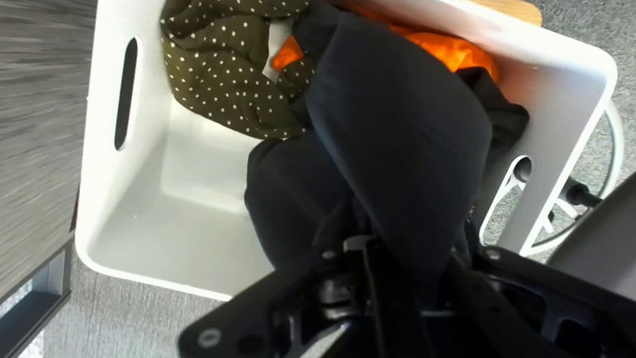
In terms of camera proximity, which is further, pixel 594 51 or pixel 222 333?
pixel 594 51

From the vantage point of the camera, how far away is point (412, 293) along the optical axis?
0.310ft

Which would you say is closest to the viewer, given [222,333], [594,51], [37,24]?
[222,333]

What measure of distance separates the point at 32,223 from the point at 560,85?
0.947m

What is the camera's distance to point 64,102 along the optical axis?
2.352 ft

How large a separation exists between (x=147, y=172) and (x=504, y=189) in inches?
15.11

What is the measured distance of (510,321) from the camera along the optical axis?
8.3cm

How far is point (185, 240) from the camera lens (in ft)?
1.328

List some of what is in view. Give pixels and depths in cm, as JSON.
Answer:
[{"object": "box floor", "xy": [198, 184], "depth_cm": 45.6}, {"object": "olive dotted cloth", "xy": [223, 74], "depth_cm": 36.8}]

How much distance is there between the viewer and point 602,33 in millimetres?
1020

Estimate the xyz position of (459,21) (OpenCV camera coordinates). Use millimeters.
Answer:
(109, -125, 285)

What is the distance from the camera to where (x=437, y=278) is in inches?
4.16

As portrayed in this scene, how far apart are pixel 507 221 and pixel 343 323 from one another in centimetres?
29.1

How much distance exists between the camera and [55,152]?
754 millimetres

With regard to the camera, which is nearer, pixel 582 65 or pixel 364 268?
pixel 364 268

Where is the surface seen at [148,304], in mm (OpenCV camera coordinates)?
(-720, 521, 1540)

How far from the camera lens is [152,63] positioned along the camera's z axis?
35.5 centimetres

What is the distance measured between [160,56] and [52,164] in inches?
22.48
